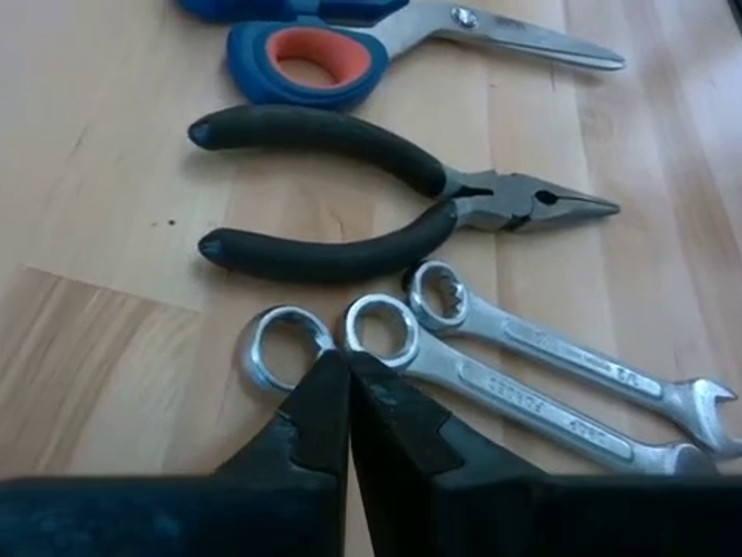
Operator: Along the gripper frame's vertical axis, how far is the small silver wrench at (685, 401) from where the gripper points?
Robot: 3.6 cm down
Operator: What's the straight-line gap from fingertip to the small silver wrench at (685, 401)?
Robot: 12.6 cm
